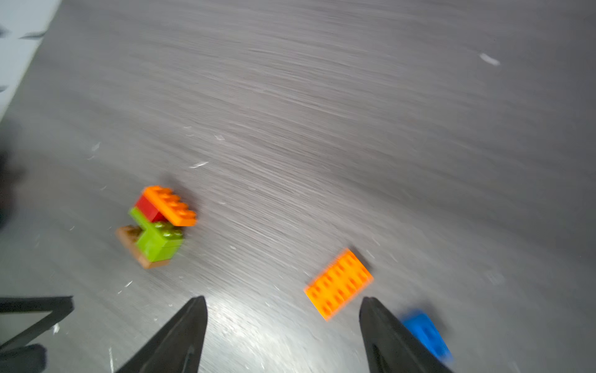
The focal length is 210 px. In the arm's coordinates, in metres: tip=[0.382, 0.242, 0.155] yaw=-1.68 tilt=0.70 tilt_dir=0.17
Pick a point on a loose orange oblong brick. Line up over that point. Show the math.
Loose orange oblong brick: pixel (339, 284)
Where the gripper would land: (320, 265)
Error right in the picture ≈ 0.020 m
Error up in the picture ≈ -0.016 m
Picture right, in the arm's axes = (cos(yaw), sin(yaw)) = (cos(-1.68), sin(-1.68)) = (-0.109, -0.994)
Picture up, in the arm's axes = (-sin(yaw), cos(yaw)) = (0.994, -0.109)
Move = error right × picture right + error up × picture up = 0.020 × (-0.109, -0.994) + (-0.016) × (0.994, -0.109) = (-0.018, -0.018) m
Goal = tip + move = (0.382, 0.242) + (-0.018, -0.018) = (0.364, 0.224) m
Distance to move = √((-0.018)² + (-0.018)²) = 0.025 m
Lined up before moving (within 0.02 m)? 0.025 ≥ 0.02, so no
